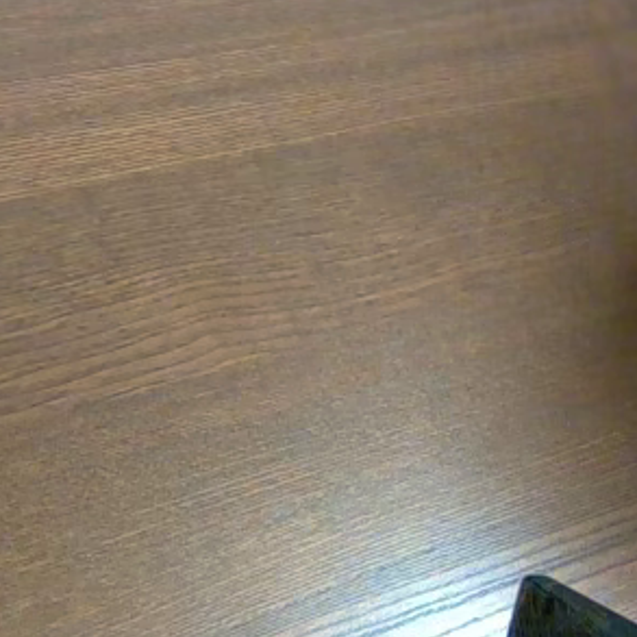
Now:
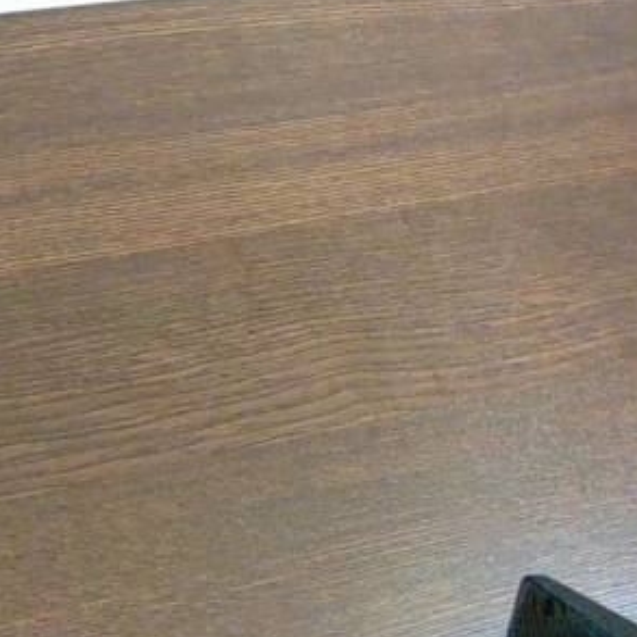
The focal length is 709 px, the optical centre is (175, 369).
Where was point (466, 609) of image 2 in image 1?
[330, 540]
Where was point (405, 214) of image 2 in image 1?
[257, 158]
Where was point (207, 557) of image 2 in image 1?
[75, 513]
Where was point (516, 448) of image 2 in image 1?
[370, 383]
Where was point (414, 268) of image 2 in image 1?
[267, 212]
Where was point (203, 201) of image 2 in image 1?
[51, 149]
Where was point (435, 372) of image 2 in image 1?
[292, 314]
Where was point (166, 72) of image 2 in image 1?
[4, 13]
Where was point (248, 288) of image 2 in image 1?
[103, 237]
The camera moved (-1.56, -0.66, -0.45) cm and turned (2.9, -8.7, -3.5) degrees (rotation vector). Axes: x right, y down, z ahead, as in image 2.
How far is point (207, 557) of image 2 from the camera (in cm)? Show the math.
Match in image 1: (75, 513)
Lens distortion: small
Corrected for the turn = (75, 513) rotated by (-2.9, 8.7, 3.5) degrees = (173, 546)
Shift in x = 173 - 207 = -34 px
Pixels from centre = 173 - 175 = -2 px
Depth = (focal length * move right - pixels from centre * move ahead) / shift = (709 * (-1.56) - (-2) * (-0.45)) / (-34) = (-1106.04 - 0.9) / (-34) = -1106.94 / (-34) = 32.6 cm
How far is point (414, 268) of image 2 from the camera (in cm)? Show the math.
Match in image 1: (267, 212)
Lens distortion: small
Corrected for the turn = (267, 212) rotated by (-2.9, 8.7, 3.5) degrees = (387, 254)
Shift in x = 387 - 414 = -27 px
Pixels from centre = 387 - 175 = 212 px
Depth = (focal length * move right - pixels from centre * move ahead) / shift = (709 * (-1.56) - 212 * (-0.45)) / (-27) = (-1106.04 - (-95.4)) / (-27) = -1010.64 / (-27) = 37.4 cm
